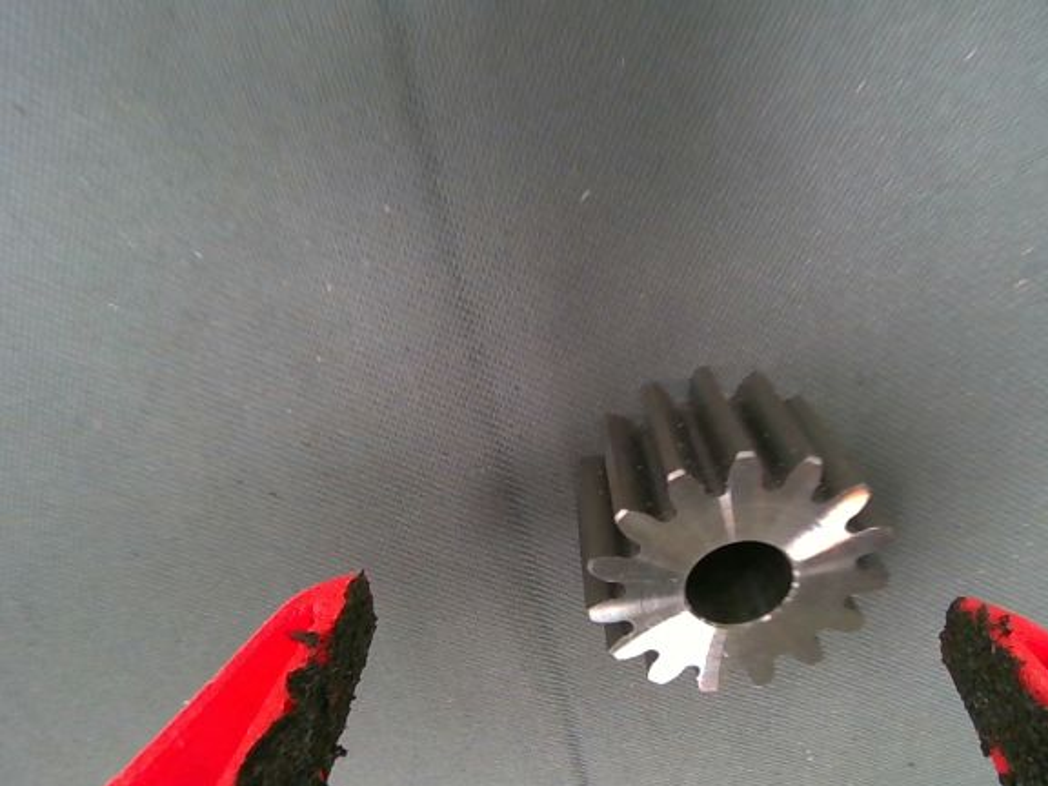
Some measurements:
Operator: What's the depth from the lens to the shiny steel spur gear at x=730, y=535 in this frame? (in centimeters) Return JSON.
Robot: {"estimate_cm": 9.0}
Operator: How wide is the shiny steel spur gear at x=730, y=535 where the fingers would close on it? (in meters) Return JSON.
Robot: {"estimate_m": 0.039}
